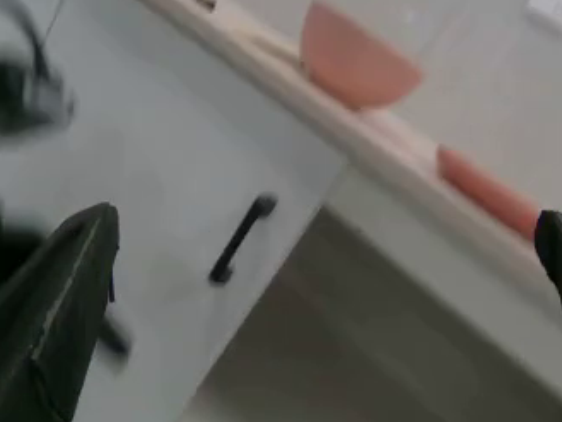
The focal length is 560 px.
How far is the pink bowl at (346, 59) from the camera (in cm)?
58.4
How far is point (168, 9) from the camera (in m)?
0.54
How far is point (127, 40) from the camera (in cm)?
58.4
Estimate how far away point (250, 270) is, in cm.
54.7
